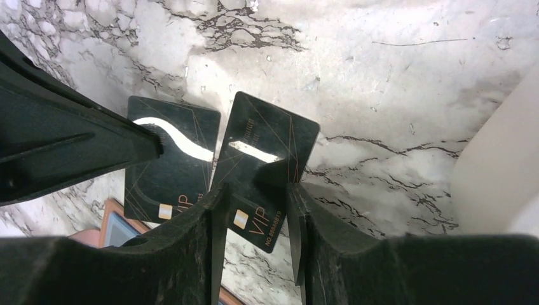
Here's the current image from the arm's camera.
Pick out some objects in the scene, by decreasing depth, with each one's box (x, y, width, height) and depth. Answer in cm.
brown framed object: [99, 198, 145, 107]; 23.0 cm
black VIP card: [125, 97, 96, 126]; 18.4 cm
black VIP card: [212, 92, 108, 161]; 15.5 cm
white cylindrical object: [451, 65, 88, 171]; 10.3 cm

